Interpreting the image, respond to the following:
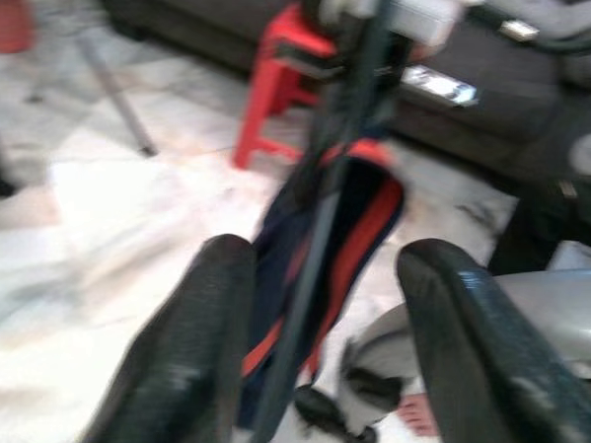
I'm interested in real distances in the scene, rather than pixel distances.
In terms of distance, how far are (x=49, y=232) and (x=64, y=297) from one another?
17.4 centimetres

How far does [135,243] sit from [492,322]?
981mm

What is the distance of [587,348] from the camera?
25.4 cm

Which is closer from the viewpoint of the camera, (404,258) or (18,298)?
(404,258)

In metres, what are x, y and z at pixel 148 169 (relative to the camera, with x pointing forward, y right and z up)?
(1.100, -0.406, 0.144)

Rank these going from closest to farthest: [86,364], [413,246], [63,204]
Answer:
1. [413,246]
2. [86,364]
3. [63,204]

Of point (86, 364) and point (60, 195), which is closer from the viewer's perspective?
point (86, 364)

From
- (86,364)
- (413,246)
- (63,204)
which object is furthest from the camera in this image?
(63,204)

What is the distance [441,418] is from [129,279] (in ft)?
3.010

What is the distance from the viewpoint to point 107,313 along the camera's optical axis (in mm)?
843

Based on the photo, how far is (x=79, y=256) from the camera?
0.900m

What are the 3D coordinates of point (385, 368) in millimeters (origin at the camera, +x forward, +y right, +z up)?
(472, 107, -176)

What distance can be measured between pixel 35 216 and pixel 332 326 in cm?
94.0

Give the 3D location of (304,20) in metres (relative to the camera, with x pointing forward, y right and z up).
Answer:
(0.948, 0.021, 0.479)

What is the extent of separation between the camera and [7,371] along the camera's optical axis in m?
0.740

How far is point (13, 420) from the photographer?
2.274 feet

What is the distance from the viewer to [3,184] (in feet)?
2.977

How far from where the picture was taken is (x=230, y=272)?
0.249 feet

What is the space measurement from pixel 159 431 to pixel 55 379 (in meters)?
0.858

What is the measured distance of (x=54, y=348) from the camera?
0.782 meters

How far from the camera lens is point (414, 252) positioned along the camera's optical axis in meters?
0.094

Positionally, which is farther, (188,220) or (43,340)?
(188,220)

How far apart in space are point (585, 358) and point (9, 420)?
0.857 meters
